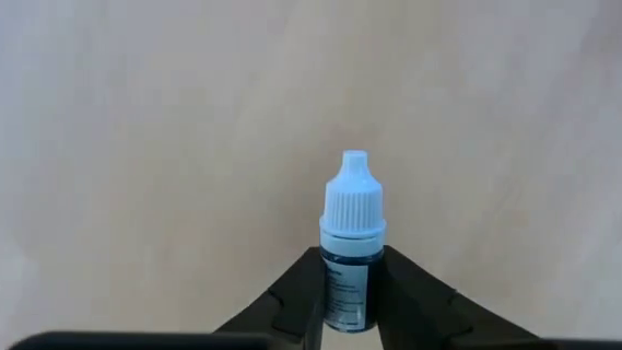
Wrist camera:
Input: Would a 3 centimeters slot accommodate the larger dark food coloring bottle widthwise?
Output: Yes
Input: Before I go further, how long is the larger dark food coloring bottle (centimetres)?
Output: 5 centimeters
Input: So how far away from us is the larger dark food coloring bottle in this picture (centimetres)?
Output: 9 centimeters
